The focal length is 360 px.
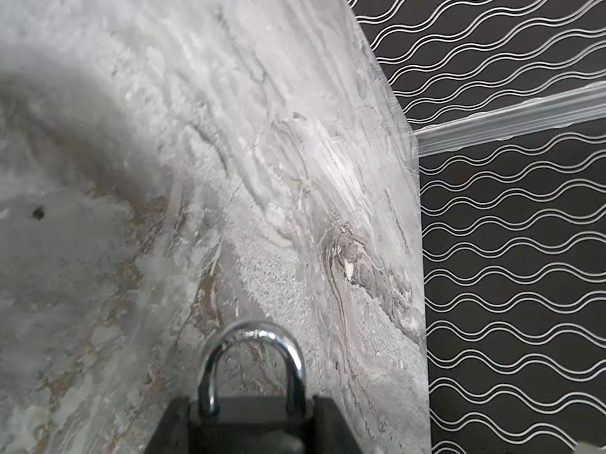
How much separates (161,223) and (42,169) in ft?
0.188

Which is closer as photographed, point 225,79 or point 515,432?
point 225,79

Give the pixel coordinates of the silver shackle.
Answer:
(256, 334)

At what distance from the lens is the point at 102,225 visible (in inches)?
5.60

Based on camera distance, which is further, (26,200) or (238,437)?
(26,200)

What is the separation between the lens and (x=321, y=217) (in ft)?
1.059

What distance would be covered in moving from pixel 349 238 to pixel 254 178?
0.161m

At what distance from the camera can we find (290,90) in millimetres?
297

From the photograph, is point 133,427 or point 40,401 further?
point 133,427

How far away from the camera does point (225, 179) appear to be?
215mm

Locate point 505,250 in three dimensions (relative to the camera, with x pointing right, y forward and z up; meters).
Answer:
(0.320, 0.633, -0.034)

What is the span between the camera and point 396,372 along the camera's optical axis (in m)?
0.453

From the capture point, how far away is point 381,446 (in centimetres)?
38.6

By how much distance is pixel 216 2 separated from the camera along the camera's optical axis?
22.3 cm

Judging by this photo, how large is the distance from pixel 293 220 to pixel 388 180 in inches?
10.69

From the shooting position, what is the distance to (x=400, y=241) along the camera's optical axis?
0.528 metres

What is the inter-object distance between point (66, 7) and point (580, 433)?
2.200ft

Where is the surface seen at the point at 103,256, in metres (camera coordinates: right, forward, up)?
(-0.084, 0.142, -0.012)
